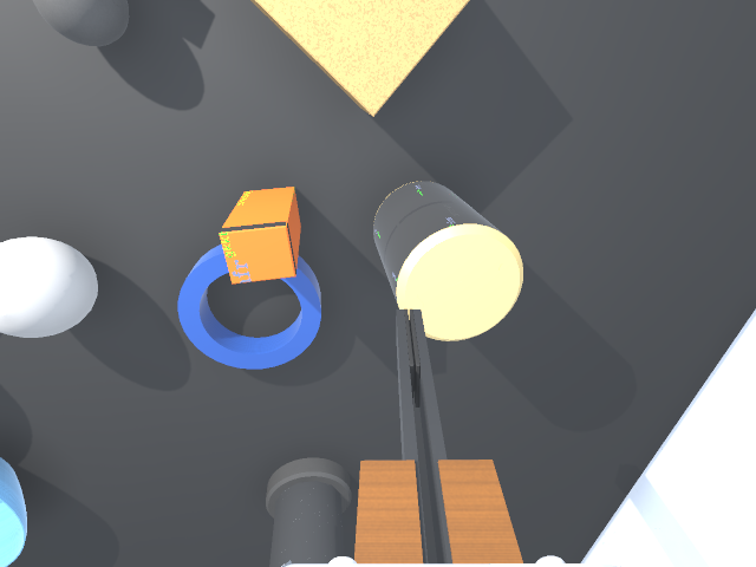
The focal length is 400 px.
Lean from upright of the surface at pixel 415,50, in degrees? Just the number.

90

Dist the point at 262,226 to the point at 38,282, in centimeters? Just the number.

14.8

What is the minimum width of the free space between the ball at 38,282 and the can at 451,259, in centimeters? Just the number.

19.7

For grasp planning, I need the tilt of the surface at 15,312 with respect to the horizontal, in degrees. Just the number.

10

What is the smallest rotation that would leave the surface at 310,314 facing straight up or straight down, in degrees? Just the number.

0

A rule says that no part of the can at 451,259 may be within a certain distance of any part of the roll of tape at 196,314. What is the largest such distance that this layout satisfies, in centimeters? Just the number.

5.5

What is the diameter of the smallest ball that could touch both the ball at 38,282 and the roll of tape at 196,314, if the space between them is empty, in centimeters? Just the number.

5.2

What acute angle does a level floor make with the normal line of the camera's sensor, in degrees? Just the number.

62

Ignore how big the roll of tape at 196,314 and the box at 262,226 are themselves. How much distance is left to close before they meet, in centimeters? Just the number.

0.6

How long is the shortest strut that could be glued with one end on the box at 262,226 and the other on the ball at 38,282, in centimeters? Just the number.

10.7

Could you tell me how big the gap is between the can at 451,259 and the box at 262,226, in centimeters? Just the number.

5.5

